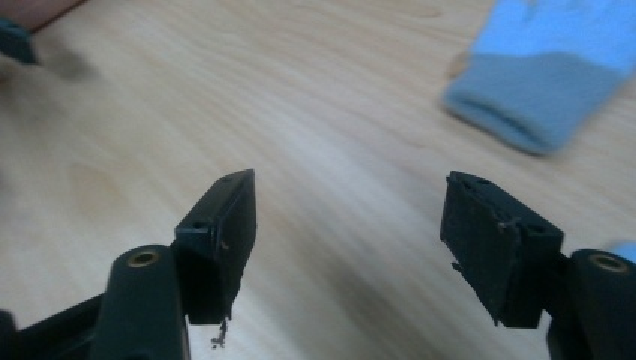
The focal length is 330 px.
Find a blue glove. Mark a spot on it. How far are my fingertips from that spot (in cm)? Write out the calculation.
Where the fingertips would meet: pixel (343, 198), depth ≈ 11.2 cm
Blue glove: pixel (552, 56), depth ≈ 16.5 cm
Ahead = object depth - fingertip depth = 16.5 - 11.2 = 5.3 cm
Right of the fingertips ≈ 11.2 cm
Down from the fingertips ≈ -7.0 cm
Straight-line distance = √(ahead² + right² + down²) = √(5.3² + 11.2² + (-7.0)²) = 14.2 cm
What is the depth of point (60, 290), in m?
0.153
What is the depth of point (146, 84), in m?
0.213
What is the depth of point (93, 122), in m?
0.203
